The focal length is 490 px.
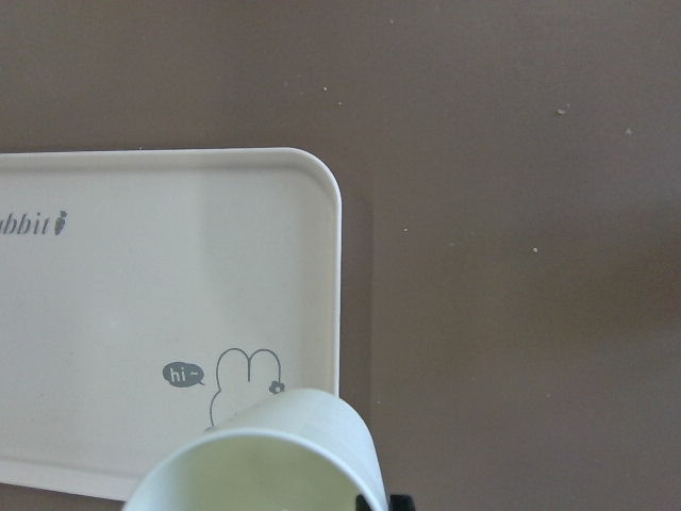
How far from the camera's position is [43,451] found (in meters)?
0.336

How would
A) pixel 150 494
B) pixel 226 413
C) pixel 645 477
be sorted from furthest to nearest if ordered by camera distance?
pixel 226 413 → pixel 645 477 → pixel 150 494

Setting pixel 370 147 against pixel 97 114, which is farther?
pixel 97 114

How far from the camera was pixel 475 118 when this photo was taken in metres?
0.279

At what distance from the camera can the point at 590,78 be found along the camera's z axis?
26.6cm

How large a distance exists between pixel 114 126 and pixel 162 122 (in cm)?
3.5

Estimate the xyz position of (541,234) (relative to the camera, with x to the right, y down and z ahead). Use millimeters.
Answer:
(110, -11, 272)

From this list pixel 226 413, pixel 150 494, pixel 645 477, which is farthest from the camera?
pixel 226 413

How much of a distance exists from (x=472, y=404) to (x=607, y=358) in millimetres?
76

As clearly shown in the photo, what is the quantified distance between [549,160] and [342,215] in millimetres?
120

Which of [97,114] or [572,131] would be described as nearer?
[572,131]

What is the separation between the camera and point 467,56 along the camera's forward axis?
0.915 ft

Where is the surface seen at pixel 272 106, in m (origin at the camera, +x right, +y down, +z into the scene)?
(-0.042, -0.090, 0.302)

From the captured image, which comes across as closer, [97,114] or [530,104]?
[530,104]

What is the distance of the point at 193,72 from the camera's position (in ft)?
1.023

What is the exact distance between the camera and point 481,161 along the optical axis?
0.912 ft

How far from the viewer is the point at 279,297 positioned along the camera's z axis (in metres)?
0.301

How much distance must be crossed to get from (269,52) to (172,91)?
6.8cm

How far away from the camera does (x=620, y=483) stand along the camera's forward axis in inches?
10.47

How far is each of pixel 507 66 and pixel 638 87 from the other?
0.069m

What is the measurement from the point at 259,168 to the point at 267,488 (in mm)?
179

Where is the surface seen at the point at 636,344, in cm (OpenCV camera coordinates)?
(15.8, 4.9, 26.4)

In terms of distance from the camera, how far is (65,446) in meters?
0.332
